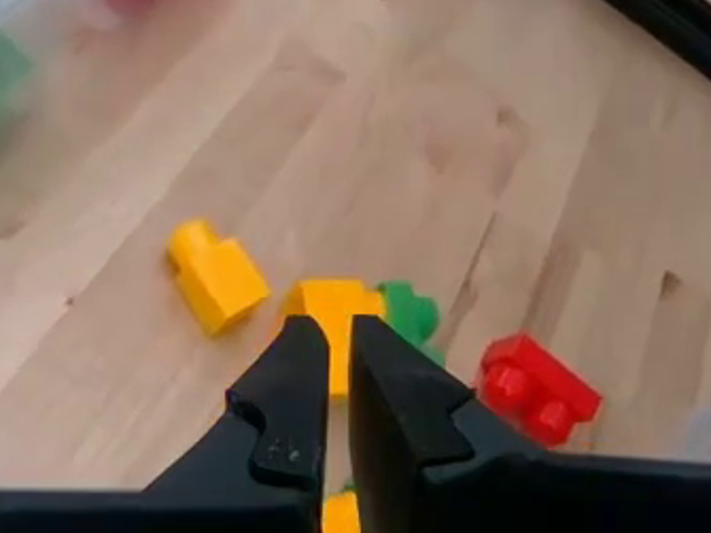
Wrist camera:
**How far from the camera would you say the surface at x=230, y=298 is?**
About 35.2 cm

**Of the surface at x=147, y=374 and the surface at x=446, y=308, which is a longer way from the camera?**
The surface at x=446, y=308

**what is distance of the surface at x=461, y=11 to the camera**
About 59.1 cm

**At what distance from the camera does the surface at x=368, y=264 appear?**
About 43.7 cm

